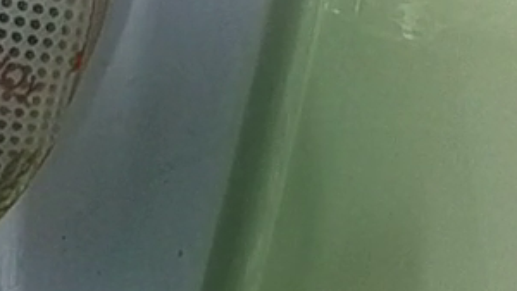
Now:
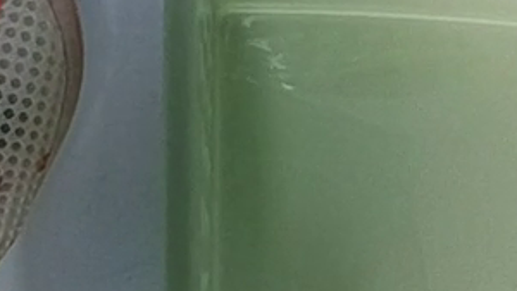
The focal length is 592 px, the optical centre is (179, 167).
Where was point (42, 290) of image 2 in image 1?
[77, 205]
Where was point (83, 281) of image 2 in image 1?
[118, 193]
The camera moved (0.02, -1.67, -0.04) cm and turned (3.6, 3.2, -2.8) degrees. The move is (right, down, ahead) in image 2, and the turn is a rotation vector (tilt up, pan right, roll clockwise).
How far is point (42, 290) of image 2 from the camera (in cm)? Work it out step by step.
Match in image 1: (77, 205)
Lens distortion: small
Without the rotation = (77, 205) rotated by (-3.6, -3.2, 2.8) degrees = (39, 237)
Disparity in y = 237 - 290 = -53 px
Pixels from centre = 237 - 167 = 70 px
Depth = (focal length * move down - pixels from centre * move ahead) / disparity = (592 * (-1.67) - 70 * (-0.04)) / (-53) = (-988.64 - (-2.8)) / (-53) = -985.84 / (-53) = 18.6 cm
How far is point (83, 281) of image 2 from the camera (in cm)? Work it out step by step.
Match in image 1: (118, 193)
Lens distortion: small
Without the rotation = (118, 193) rotated by (-3.6, -3.2, 2.8) degrees = (82, 227)
Disparity in y = 227 - 281 = -54 px
Pixels from centre = 227 - 167 = 60 px
Depth = (focal length * move down - pixels from centre * move ahead) / disparity = (592 * (-1.67) - 60 * (-0.04)) / (-54) = (-988.64 - (-2.4)) / (-54) = -986.24 / (-54) = 18.3 cm
